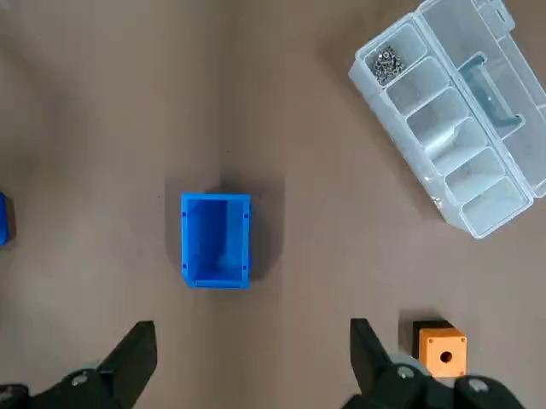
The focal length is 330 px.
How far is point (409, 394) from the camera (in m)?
0.09
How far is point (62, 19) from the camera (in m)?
0.59
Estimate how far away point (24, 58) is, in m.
0.60
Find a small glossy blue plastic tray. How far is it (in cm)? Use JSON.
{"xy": [215, 219], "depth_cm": 61.7}
